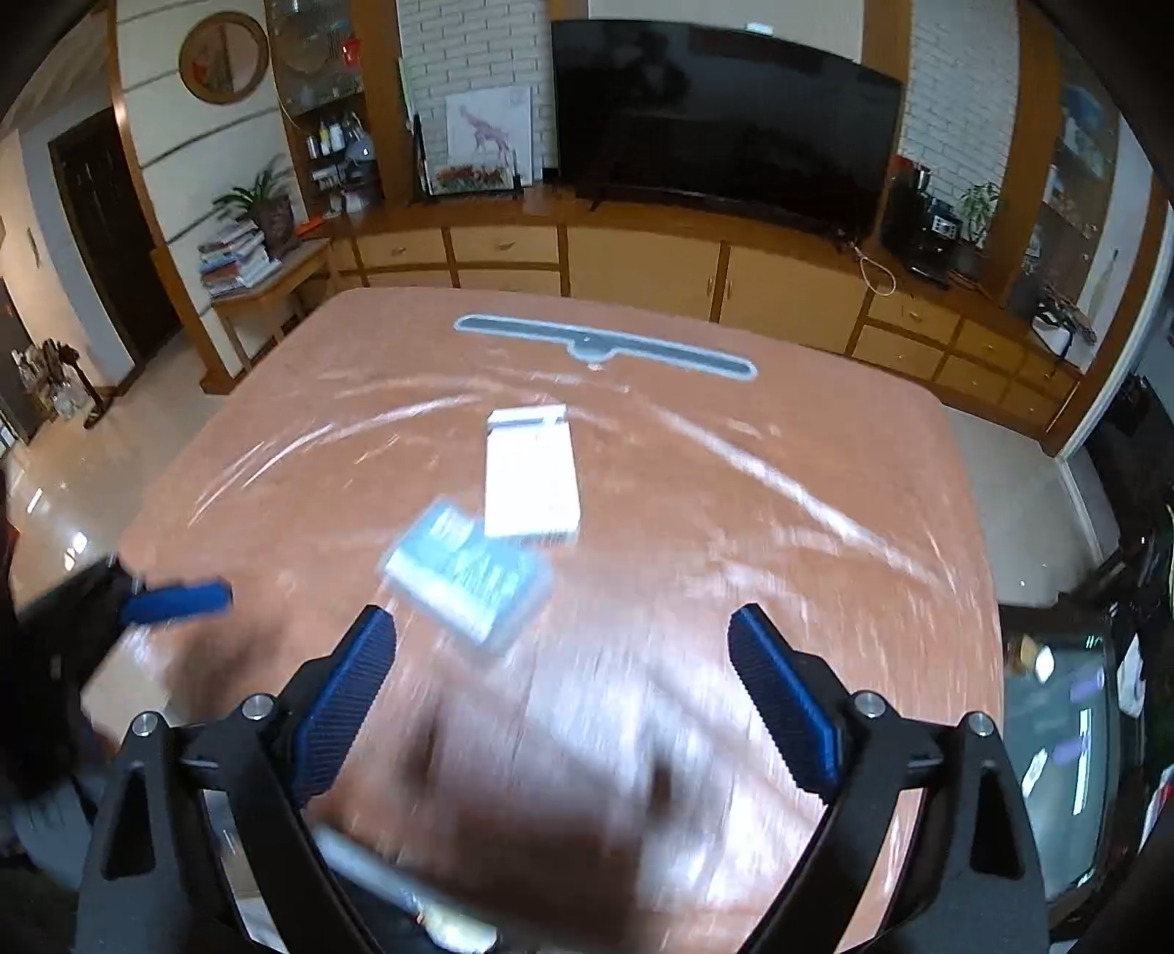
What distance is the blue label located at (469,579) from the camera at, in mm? 211mm
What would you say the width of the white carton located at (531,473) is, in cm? 5.4cm
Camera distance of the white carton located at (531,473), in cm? 26.0cm
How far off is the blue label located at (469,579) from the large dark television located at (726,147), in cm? 164.7cm
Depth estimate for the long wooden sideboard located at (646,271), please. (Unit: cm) 144.0cm
